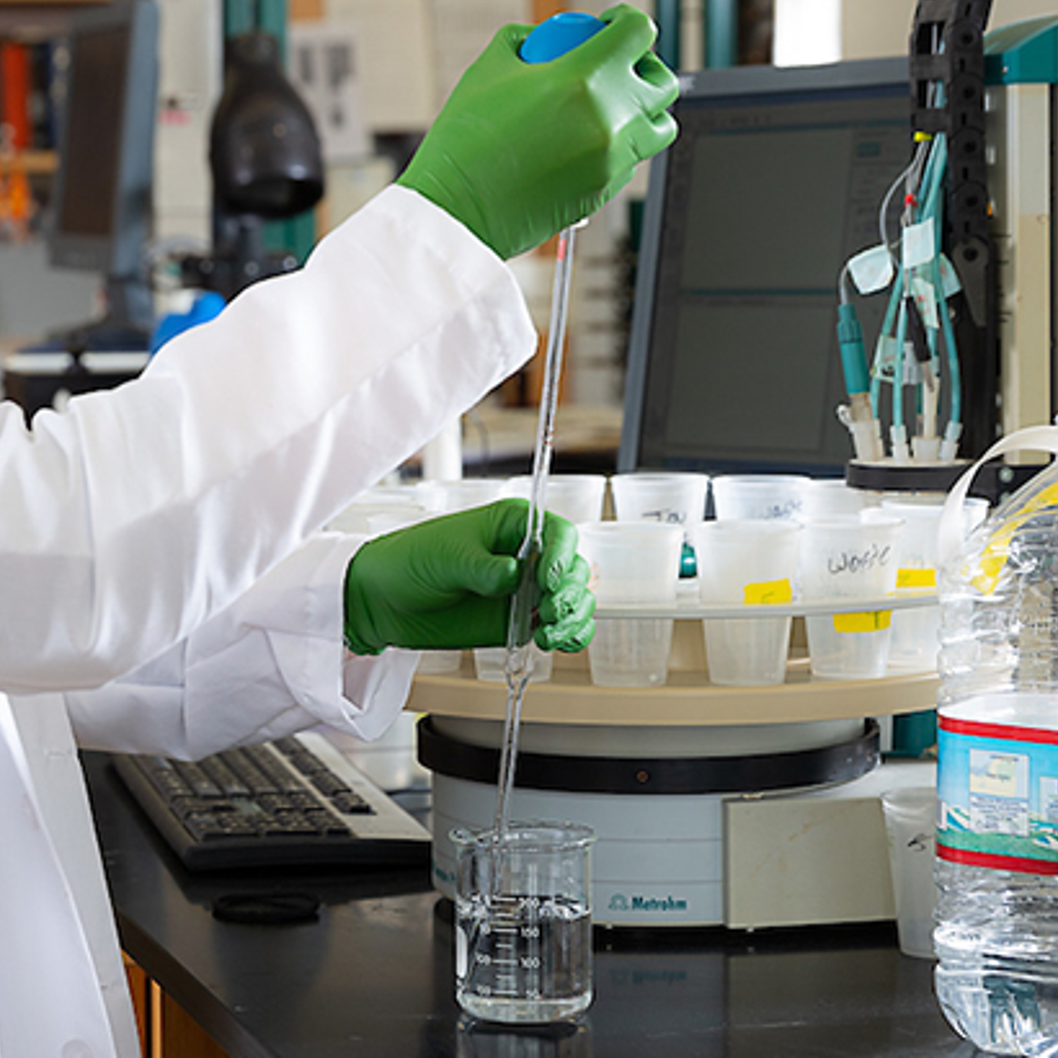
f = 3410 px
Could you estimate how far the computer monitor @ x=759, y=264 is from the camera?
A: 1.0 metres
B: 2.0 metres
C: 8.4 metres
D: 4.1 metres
B

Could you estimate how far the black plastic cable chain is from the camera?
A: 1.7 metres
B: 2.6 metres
A

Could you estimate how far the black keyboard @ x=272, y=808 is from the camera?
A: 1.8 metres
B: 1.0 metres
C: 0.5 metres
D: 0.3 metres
A

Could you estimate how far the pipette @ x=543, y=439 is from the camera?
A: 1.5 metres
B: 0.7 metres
A

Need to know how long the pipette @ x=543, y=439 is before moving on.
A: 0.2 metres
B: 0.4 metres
B

